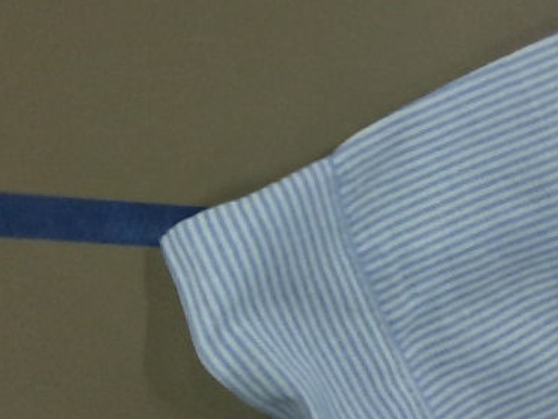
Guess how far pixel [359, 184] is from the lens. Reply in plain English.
Seen from the camera, pixel [359, 184] lies at a depth of 159 millimetres.
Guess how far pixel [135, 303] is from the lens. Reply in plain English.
Seen from the camera, pixel [135, 303] lies at a depth of 159 millimetres.
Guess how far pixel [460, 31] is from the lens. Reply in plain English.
Seen from the camera, pixel [460, 31] lies at a depth of 167 millimetres.
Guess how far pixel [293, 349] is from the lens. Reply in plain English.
Seen from the camera, pixel [293, 349] lies at a depth of 155 millimetres.
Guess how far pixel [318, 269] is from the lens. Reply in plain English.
Seen from the camera, pixel [318, 269] lies at a depth of 158 millimetres.
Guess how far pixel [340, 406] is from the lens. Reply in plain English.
Seen from the camera, pixel [340, 406] lies at a depth of 156 millimetres.
